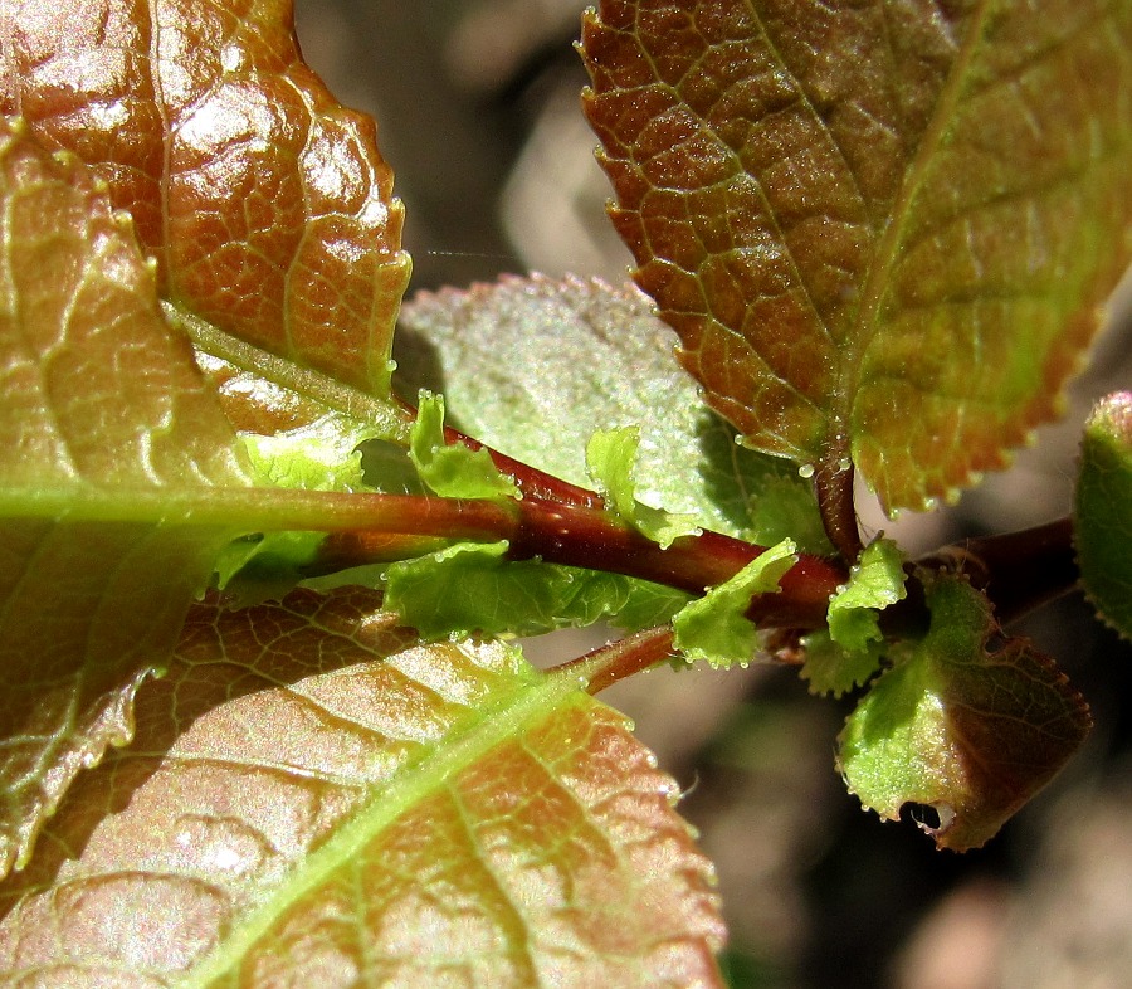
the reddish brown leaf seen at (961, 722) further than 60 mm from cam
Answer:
yes
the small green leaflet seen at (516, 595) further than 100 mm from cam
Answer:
no
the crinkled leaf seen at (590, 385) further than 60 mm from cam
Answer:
yes
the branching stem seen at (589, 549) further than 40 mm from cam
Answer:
yes
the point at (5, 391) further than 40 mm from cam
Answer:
yes
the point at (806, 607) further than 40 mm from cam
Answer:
yes
